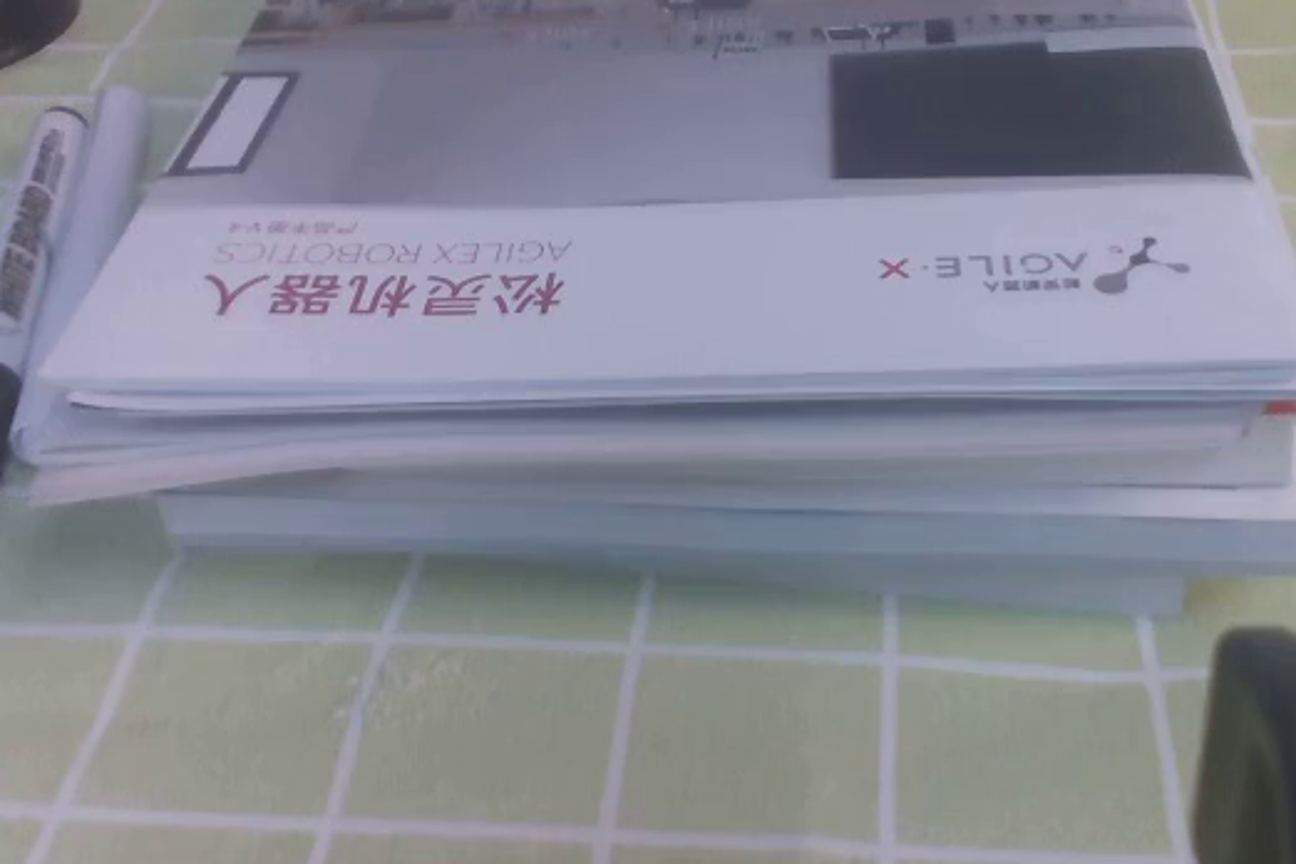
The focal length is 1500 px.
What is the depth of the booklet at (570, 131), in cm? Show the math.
Physical size ≈ 20.5 cm
Opposite edges: (187, 140), (1229, 117)
Size in pixels = √((1229 − 187)² + (140 − 117)²) = 1042 px
Depth = focal length × physical size / size in pixels = 1500 × 20.5 / 1042 = 29.5 cm
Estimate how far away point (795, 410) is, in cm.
24.8
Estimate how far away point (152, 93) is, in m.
0.436
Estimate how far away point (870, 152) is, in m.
0.288
